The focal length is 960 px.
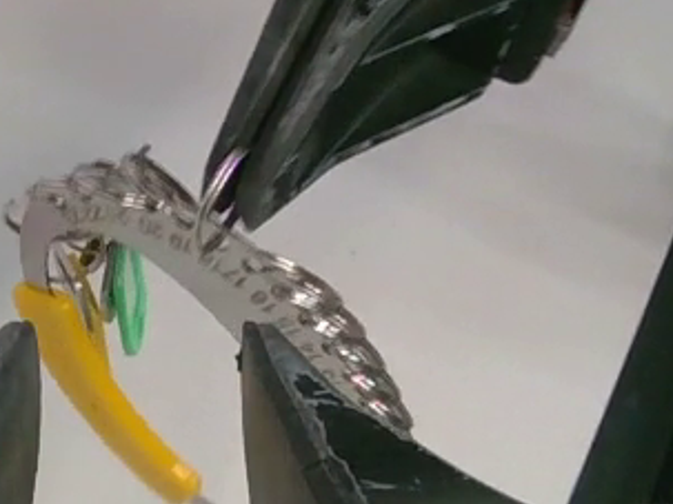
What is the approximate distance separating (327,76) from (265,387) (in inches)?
3.03

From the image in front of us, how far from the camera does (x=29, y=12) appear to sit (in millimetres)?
580

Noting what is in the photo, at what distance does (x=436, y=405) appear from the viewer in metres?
0.458

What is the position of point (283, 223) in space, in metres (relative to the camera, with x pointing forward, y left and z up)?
(0.507, 0.030, 0.015)

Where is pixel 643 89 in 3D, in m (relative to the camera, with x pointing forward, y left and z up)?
(0.608, -0.177, 0.096)

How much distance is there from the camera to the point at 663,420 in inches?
18.83

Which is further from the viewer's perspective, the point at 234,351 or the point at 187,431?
the point at 234,351

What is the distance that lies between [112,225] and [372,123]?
0.060m

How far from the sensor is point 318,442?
0.317ft

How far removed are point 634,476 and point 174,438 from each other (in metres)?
0.205

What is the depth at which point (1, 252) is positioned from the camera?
47.0cm

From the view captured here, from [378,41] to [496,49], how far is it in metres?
0.040

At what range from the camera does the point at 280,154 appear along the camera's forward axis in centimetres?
17.8

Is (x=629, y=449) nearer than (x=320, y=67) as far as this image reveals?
No

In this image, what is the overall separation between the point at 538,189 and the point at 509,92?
0.247 feet

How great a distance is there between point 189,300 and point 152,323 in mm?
23

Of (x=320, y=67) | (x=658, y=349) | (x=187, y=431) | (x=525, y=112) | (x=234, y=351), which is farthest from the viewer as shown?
(x=525, y=112)

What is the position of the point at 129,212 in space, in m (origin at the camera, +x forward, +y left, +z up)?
(0.190, 0.042, 0.008)

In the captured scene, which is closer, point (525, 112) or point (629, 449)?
point (629, 449)

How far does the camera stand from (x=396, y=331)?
47.9 cm

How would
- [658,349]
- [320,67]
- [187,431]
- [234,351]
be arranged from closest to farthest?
[320,67]
[187,431]
[234,351]
[658,349]

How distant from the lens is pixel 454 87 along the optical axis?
223 mm

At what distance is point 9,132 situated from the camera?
519mm
